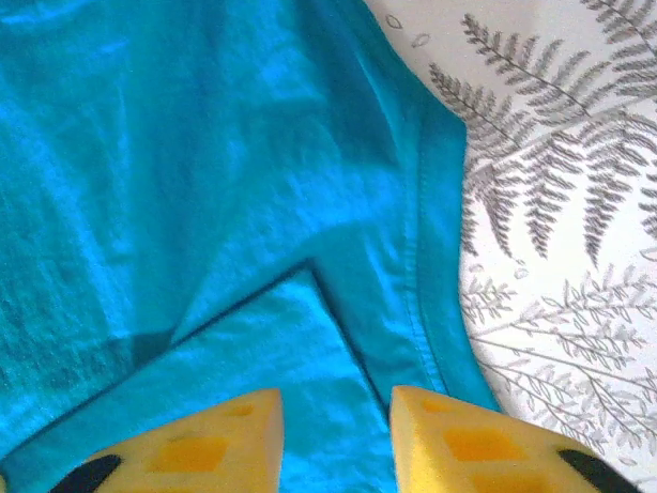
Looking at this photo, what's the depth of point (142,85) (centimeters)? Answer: 17
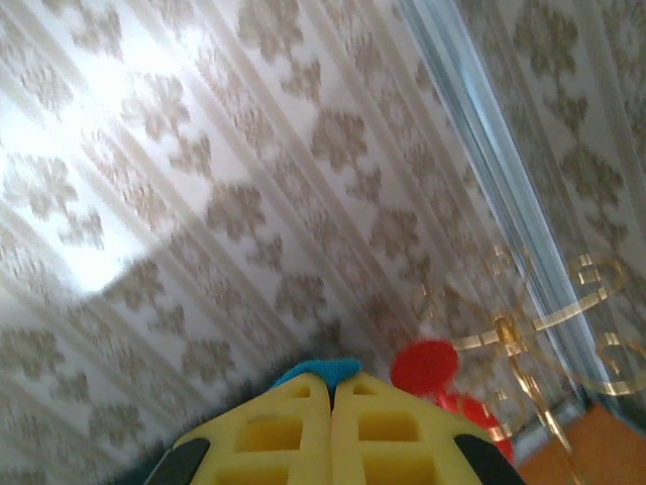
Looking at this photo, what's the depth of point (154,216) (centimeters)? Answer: 42
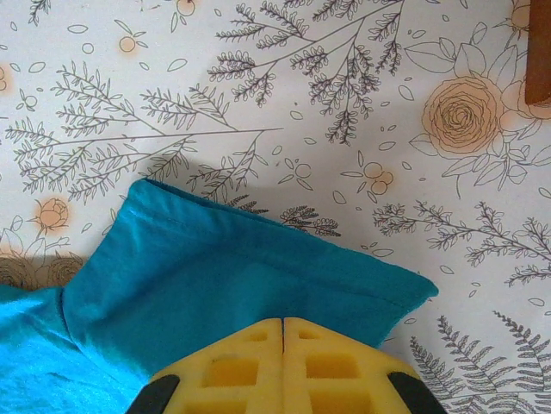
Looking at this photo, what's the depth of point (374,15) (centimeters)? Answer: 17
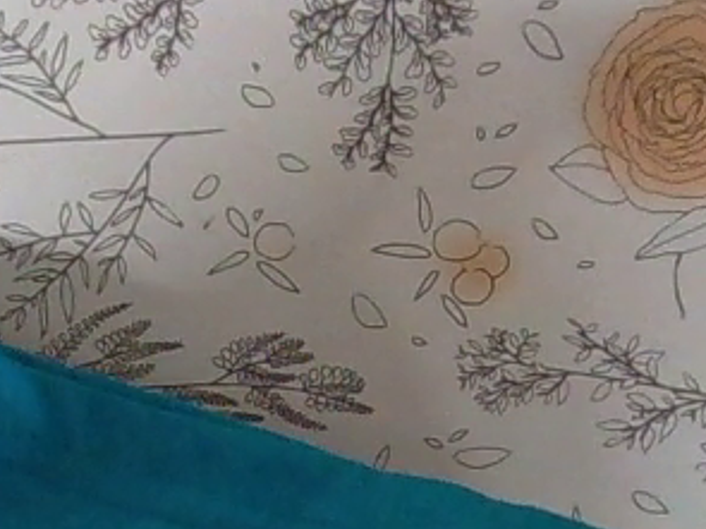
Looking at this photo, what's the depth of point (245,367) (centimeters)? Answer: 19
